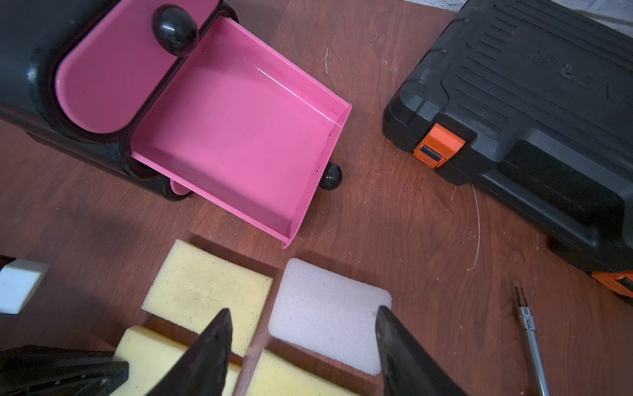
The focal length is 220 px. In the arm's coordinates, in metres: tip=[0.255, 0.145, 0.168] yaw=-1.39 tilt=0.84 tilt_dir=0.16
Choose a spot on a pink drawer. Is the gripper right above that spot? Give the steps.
Pink drawer: at (233, 130)
Going straight down, the gripper lands at: (302, 302)
Offset right in the image ~ -0.078 m
Offset up in the image ~ 0.160 m
Image right, in the arm's axes = (cos(yaw), sin(yaw)) = (cos(-1.39), sin(-1.39)) = (0.180, -0.984)
Image up, in the arm's axes = (-sin(yaw), cos(yaw)) = (0.984, 0.180)
Move = offset right * image right + offset up * image up = -0.078 * (0.180, -0.984) + 0.160 * (0.984, 0.180) = (0.143, 0.106) m
Target = tip + move = (0.255, 0.145) + (0.143, 0.106) = (0.398, 0.251) m
Distance to move = sqrt(0.143**2 + 0.106**2) = 0.178 m
Lined up (within 0.02 m)? 0.178 >= 0.02, so no
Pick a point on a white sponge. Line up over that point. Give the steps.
White sponge: at (329, 309)
Going straight down, the gripper lands at: (302, 302)
Offset right in the image ~ 0.027 m
Offset up in the image ~ -0.005 m
Image right, in the arm's axes = (cos(yaw), sin(yaw)) = (cos(-1.39), sin(-1.39)) = (0.180, -0.984)
Image up, in the arm's axes = (-sin(yaw), cos(yaw)) = (0.984, 0.180)
Move = offset right * image right + offset up * image up = 0.027 * (0.180, -0.984) + (-0.005) * (0.984, 0.180) = (0.000, -0.027) m
Target = tip + move = (0.255, 0.145) + (0.000, -0.027) = (0.255, 0.118) m
Distance to move = sqrt(0.000**2 + (-0.027)**2) = 0.027 m
Lined up before the move (within 0.02 m)? 0.027 >= 0.02, so no
